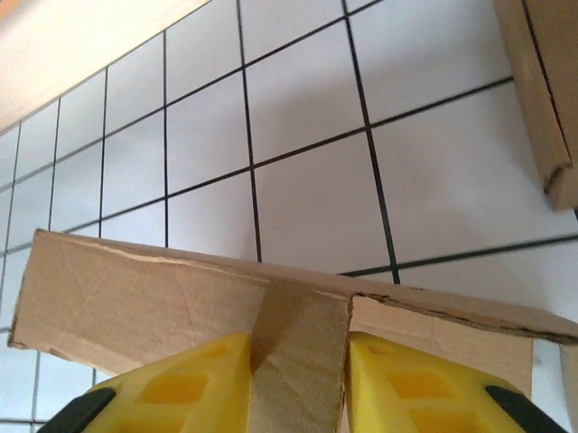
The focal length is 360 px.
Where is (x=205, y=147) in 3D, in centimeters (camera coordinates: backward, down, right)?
(-32.8, -6.7, -7.7)

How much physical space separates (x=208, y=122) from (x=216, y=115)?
0.011 metres

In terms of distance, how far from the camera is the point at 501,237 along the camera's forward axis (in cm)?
20.0

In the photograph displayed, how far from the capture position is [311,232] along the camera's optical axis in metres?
0.259

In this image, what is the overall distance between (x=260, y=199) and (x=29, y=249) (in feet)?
1.143

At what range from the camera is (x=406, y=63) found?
0.248 meters

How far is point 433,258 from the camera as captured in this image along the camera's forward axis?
0.216 m

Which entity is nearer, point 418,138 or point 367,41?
point 418,138

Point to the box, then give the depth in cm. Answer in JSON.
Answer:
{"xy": [135, 289], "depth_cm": 11.8}

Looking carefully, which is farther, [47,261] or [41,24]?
[41,24]

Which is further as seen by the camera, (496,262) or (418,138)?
(418,138)

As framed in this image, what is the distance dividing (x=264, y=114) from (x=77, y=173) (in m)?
0.266

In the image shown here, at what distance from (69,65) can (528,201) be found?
49.8 centimetres

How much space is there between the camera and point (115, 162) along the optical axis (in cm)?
39.2

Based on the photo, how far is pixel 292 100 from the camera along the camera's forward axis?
29.0cm

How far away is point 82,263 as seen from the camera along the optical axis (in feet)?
0.440

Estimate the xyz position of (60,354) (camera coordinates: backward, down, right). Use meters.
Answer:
(-0.133, 0.051, -0.086)

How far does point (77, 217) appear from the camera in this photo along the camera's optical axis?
40.7 cm
